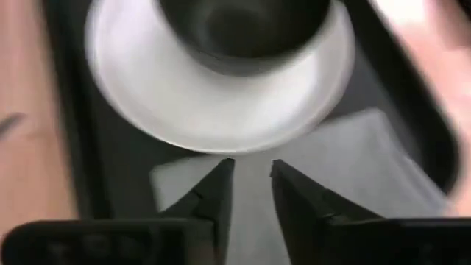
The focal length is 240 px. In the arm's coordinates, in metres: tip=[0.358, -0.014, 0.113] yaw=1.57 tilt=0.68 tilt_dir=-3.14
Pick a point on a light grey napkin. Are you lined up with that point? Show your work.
Light grey napkin: pixel (349, 154)
Spot straight below the gripper: (247, 190)
Error right in the image ≈ 0.099 m
Error up in the image ≈ 0.034 m
Image right, in the arm's axes = (cos(yaw), sin(yaw)) = (cos(1.57), sin(1.57)) = (0.001, 1.000)
Image up, in the arm's axes = (-sin(yaw), cos(yaw)) = (-1.000, 0.001)
Move = error right × image right + error up × image up = 0.099 × (0.001, 1.000) + 0.034 × (-1.000, 0.001) = (-0.034, 0.099) m
Goal = tip + move = (0.358, -0.014) + (-0.034, 0.099) = (0.324, 0.085) m
Distance to move = √((-0.034)² + 0.099²) = 0.105 m
Lined up (within 0.02 m)? 0.105 ≥ 0.02, so no
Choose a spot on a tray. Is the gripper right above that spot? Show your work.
Tray: pixel (116, 154)
Spot straight below the gripper: (247, 190)
Error right in the image ≈ -0.123 m
Error up in the image ≈ 0.034 m
Image right, in the arm's axes = (cos(yaw), sin(yaw)) = (cos(1.57), sin(1.57)) = (0.001, 1.000)
Image up, in the arm's axes = (-sin(yaw), cos(yaw)) = (-1.000, 0.001)
Move = error right × image right + error up × image up = -0.123 × (0.001, 1.000) + 0.034 × (-1.000, 0.001) = (-0.034, -0.123) m
Goal = tip + move = (0.358, -0.014) + (-0.034, -0.123) = (0.324, -0.137) m
Distance to move = √((-0.034)² + (-0.123)²) = 0.128 m
Lined up (within 0.02 m)? 0.128 ≥ 0.02, so no
